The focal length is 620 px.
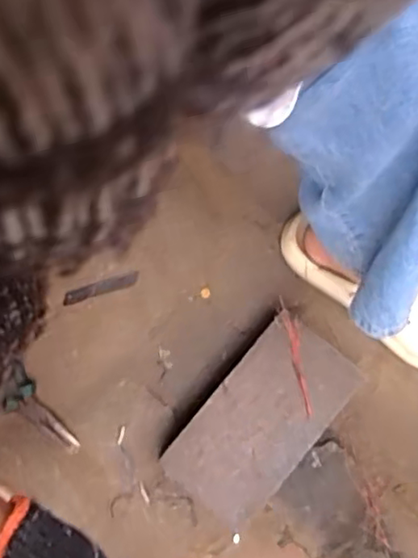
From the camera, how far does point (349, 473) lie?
0.74 m

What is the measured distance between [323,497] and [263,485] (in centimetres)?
9.5

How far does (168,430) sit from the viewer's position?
0.73 metres

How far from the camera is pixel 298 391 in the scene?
2.295 ft

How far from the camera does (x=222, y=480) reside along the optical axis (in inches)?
26.75

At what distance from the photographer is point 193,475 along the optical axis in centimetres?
67.7

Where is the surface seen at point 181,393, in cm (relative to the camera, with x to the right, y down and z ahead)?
(-3.3, 13.9, 73.7)

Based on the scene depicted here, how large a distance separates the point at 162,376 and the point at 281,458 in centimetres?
16.7

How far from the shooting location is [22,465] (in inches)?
27.49

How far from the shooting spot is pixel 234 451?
68.3 centimetres

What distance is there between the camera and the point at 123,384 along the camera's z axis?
29.25 inches

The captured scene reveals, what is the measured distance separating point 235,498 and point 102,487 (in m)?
0.15

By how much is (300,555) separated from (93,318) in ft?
1.21

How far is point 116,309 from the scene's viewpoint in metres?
0.77

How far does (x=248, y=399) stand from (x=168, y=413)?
0.328 ft

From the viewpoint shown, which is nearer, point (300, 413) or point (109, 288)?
point (300, 413)

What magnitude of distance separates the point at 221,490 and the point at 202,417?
0.261ft

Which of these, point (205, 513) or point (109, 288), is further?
point (109, 288)

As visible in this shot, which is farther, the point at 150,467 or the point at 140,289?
the point at 140,289

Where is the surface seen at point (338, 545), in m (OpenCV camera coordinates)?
(0.148, 0.311, 0.732)

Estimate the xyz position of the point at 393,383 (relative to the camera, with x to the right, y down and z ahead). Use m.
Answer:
(0.219, 0.129, 0.765)
